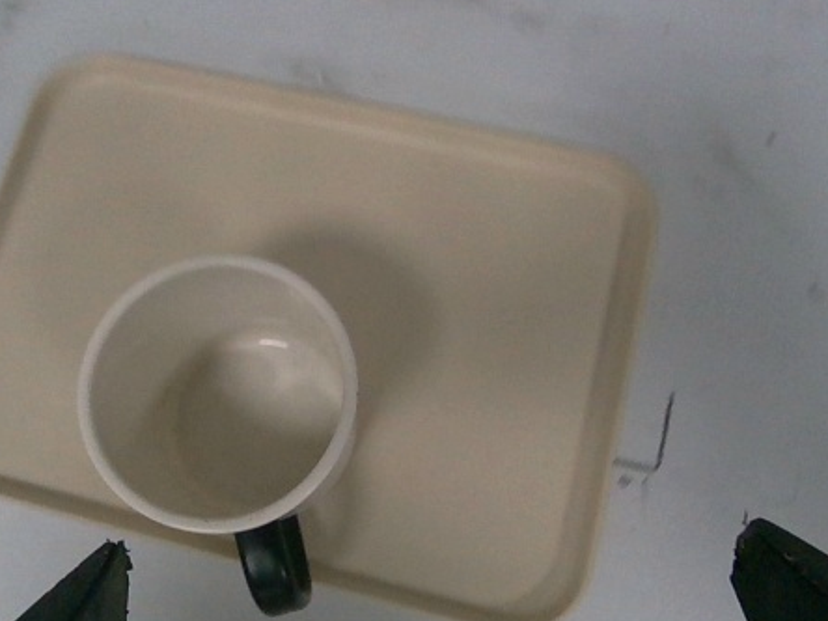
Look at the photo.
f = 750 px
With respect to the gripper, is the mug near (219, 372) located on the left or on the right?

Left.

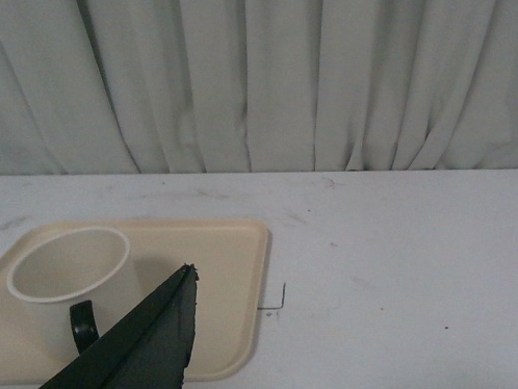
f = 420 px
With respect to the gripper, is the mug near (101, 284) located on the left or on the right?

Left.

